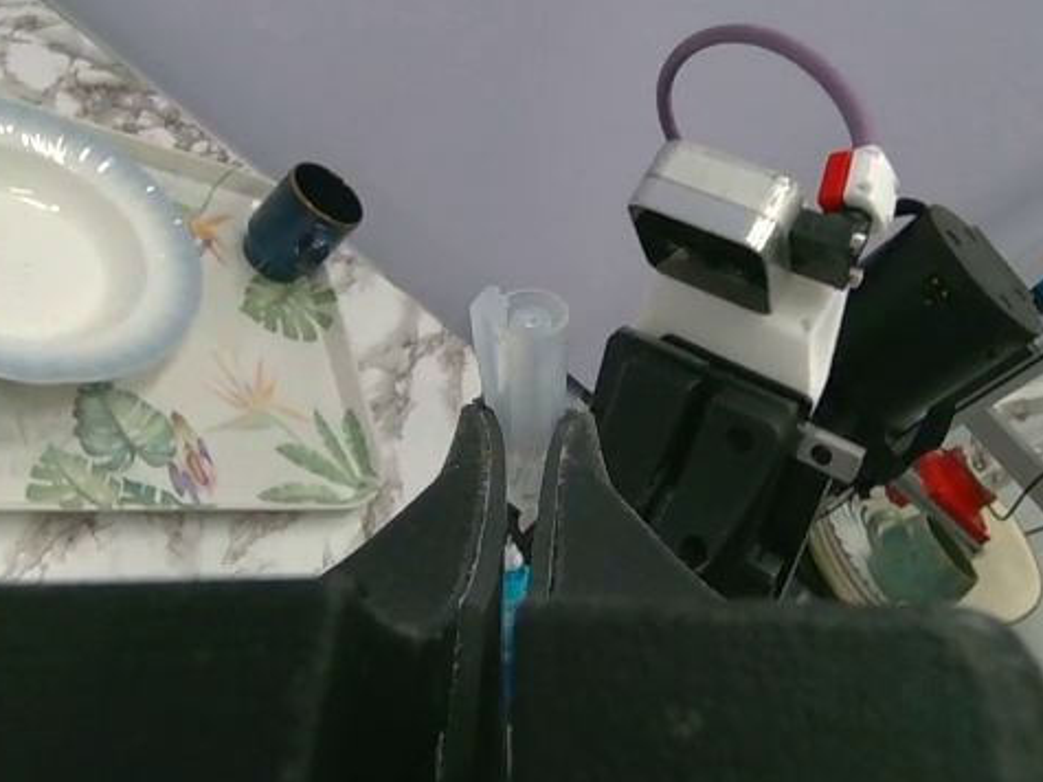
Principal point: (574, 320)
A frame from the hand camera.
Locate the dark cup in 3D relative to the camera. Output x, y, z in cm, where the axes are x right, y down, z forward. (-19.4, -7.6, 62.6)
